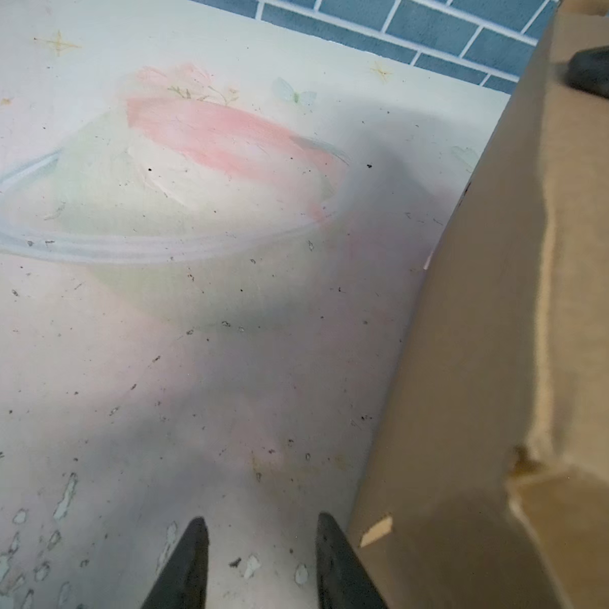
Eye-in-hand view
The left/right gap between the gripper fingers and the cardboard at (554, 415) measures 1.6 inches to the right.
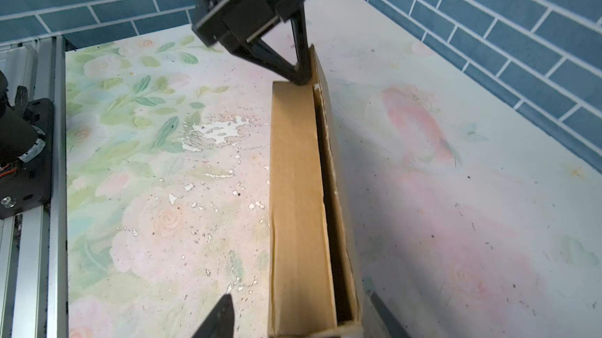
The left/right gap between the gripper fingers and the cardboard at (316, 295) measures 0.5 inches to the right.
